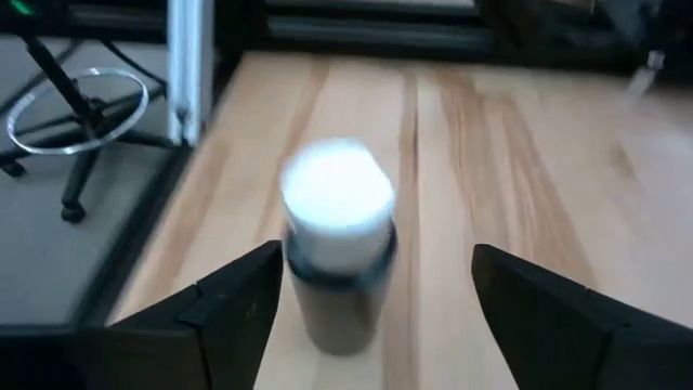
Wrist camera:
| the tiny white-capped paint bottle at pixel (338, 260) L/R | left |
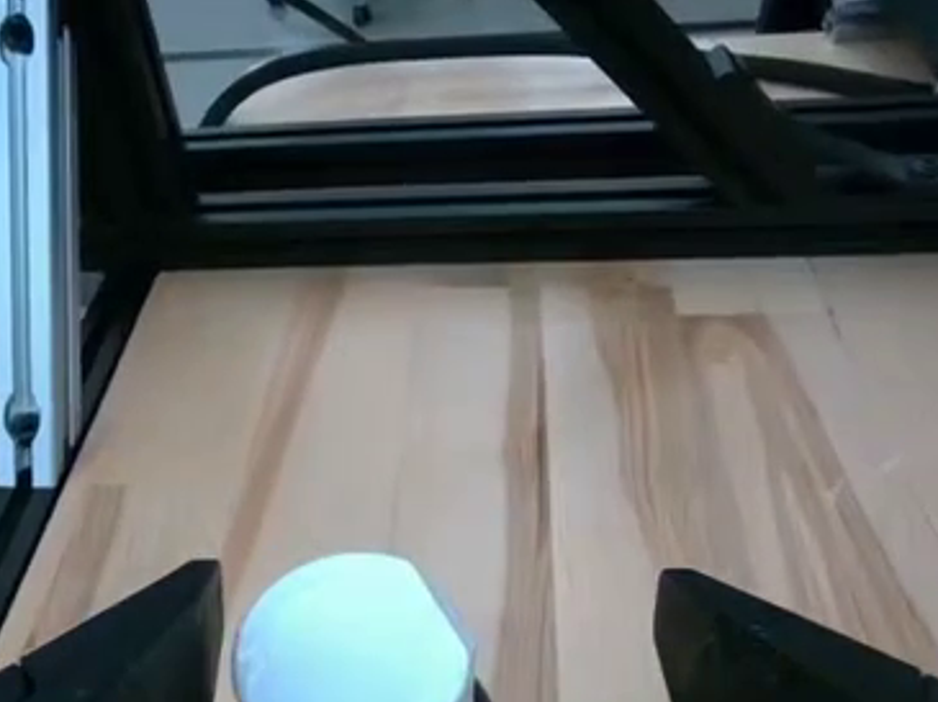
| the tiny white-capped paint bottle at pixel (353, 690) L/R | left |
